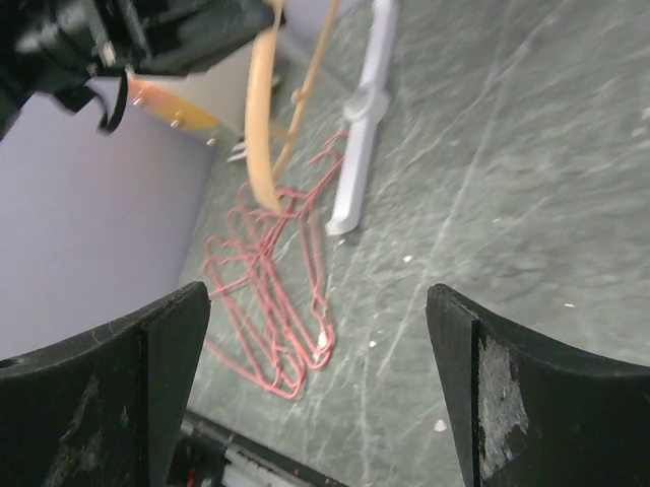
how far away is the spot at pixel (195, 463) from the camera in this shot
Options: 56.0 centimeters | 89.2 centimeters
56.0 centimeters
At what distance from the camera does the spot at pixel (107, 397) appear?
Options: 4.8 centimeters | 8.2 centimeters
8.2 centimeters
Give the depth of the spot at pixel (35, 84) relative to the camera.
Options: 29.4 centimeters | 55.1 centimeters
29.4 centimeters
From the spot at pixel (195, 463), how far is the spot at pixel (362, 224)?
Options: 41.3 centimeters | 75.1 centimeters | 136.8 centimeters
41.3 centimeters
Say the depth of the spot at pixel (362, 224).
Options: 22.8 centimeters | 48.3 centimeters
48.3 centimeters
